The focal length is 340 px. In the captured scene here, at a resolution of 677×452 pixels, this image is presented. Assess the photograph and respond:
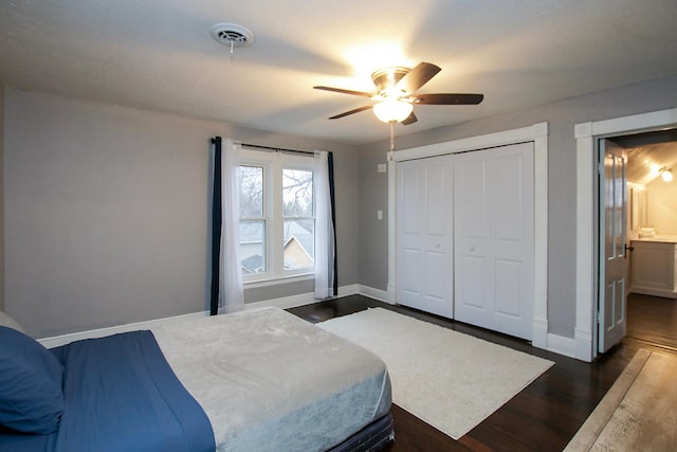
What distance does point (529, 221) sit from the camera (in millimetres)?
3473

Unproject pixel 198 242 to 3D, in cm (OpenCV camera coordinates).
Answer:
(-167, 20, 400)

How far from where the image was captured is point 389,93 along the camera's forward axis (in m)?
2.37

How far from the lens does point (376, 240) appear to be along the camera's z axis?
5230 millimetres

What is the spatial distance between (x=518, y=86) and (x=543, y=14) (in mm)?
1116

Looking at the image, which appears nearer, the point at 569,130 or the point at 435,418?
the point at 435,418

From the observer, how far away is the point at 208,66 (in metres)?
2.47

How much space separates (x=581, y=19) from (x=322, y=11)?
1430mm

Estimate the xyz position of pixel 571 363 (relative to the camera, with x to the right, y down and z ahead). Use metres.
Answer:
(2.08, 1.23, 2.99)

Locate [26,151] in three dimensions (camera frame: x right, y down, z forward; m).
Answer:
(-2.83, -0.67, 3.05)

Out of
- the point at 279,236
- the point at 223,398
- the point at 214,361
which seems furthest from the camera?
the point at 279,236

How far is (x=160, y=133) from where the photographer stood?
371cm

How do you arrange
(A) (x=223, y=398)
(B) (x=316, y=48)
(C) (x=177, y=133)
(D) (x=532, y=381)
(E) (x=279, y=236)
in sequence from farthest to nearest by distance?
(E) (x=279, y=236), (C) (x=177, y=133), (D) (x=532, y=381), (B) (x=316, y=48), (A) (x=223, y=398)

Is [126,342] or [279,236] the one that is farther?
[279,236]

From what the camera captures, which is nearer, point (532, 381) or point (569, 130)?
point (532, 381)

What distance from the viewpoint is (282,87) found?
9.46ft

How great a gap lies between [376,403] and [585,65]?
2.73 meters

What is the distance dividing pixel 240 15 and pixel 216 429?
202 cm

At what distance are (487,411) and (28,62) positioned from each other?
409 cm

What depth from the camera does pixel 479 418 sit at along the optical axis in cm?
221

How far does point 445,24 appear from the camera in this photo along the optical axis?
1.92 meters

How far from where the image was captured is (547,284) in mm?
3332

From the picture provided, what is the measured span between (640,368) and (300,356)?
2.99 m
